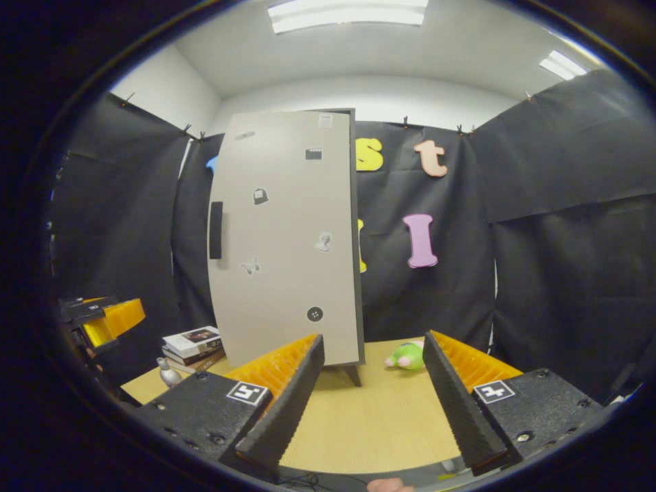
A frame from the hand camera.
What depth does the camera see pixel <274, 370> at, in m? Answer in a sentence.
The camera is separated from pixel <274, 370> by 0.100 m.

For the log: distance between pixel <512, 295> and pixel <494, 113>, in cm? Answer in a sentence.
The 3D distance between pixel <512, 295> and pixel <494, 113> comes to 193.7 cm.

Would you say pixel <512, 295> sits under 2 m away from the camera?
Yes

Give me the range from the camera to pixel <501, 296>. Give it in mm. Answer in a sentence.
The range from the camera to pixel <501, 296> is 894 mm.

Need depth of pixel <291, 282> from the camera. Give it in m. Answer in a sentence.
The estimated depth of pixel <291, 282> from the camera is 0.536 m.

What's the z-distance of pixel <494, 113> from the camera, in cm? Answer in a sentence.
In this image, the depth of pixel <494, 113> is roughly 126.3 cm.

